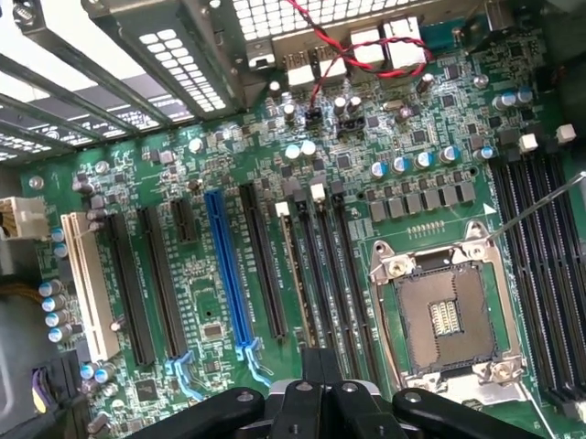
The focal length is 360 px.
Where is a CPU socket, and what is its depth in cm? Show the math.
Pixel: (449, 316)
Edges: (382, 334), (513, 307)
Apparent span = √((513 - 382)² + (334 - 307)²) = 134 px
Physical span ≈ 7.8 cm
Depth = focal length · physical span / apparent span = 360 · 7.8 / 134 = 21.0 cm
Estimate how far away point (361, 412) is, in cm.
9.0
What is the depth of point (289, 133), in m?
0.213
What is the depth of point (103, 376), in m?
0.209
